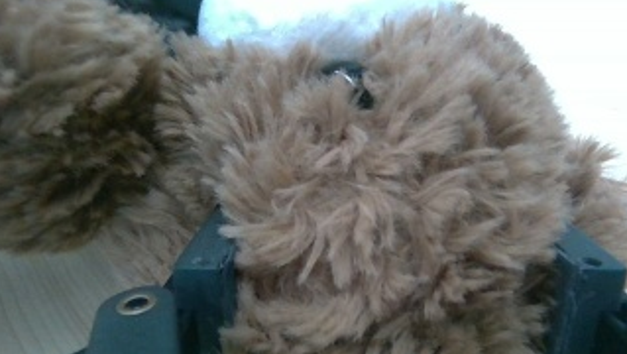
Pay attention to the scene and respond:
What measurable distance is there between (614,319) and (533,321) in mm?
12

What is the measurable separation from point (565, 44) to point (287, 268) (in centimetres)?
27.7

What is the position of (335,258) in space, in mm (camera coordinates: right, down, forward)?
(4, 13, 67)

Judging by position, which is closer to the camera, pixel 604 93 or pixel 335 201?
pixel 335 201

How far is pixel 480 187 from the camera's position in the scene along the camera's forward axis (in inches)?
2.74

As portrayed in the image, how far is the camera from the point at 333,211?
0.226 ft

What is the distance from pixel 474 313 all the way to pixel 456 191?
0.021m

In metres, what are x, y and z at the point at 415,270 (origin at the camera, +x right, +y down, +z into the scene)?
(0.017, 0.015, 0.067)

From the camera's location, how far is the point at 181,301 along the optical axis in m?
0.072

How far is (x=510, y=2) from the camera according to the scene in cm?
33.0

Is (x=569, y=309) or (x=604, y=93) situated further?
(x=604, y=93)

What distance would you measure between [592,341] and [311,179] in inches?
2.19

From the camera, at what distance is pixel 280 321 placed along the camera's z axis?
0.067m

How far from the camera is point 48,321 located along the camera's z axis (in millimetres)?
184

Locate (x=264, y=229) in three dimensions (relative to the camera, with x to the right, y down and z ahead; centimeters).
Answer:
(-0.8, 0.9, 7.1)

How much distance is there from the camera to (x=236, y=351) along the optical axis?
0.069 meters

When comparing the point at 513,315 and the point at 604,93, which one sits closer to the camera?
the point at 513,315

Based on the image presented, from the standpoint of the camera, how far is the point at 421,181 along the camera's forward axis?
0.069 m

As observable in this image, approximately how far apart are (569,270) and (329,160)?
0.044m

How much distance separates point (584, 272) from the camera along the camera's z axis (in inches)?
2.60

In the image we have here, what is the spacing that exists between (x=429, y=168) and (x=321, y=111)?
2.1 centimetres
